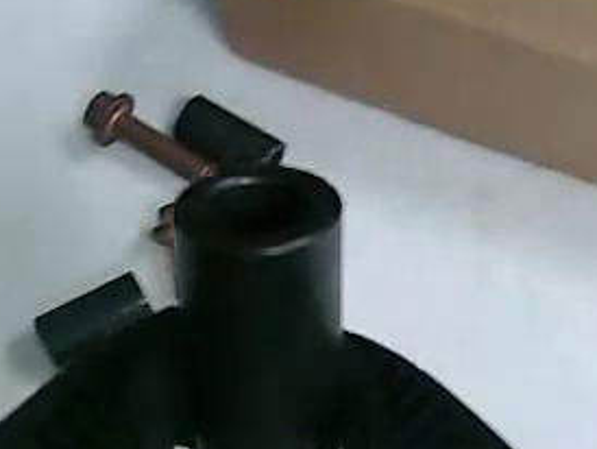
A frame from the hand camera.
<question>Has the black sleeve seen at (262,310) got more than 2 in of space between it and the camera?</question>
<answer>Yes.</answer>
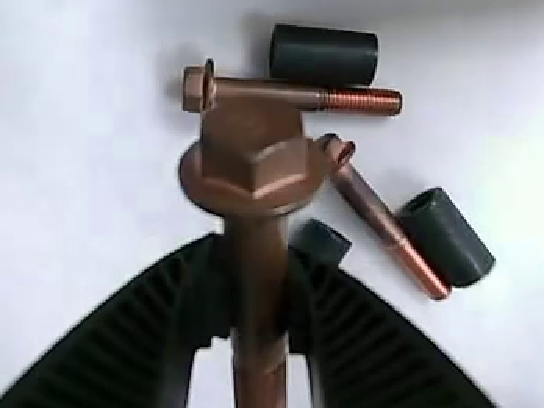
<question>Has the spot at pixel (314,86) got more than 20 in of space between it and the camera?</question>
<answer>No.</answer>
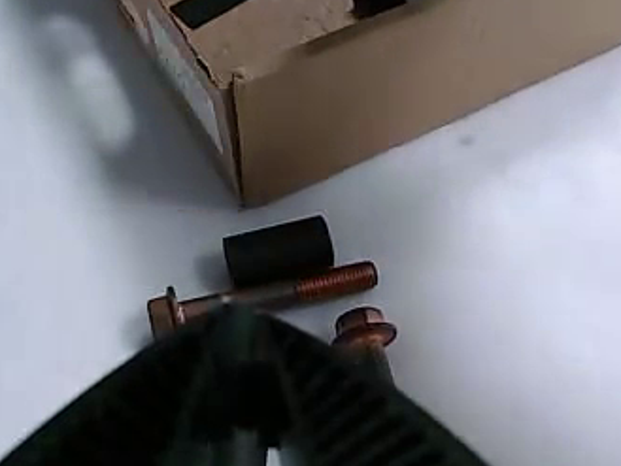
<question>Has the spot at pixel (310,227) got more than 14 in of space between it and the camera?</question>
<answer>No.</answer>
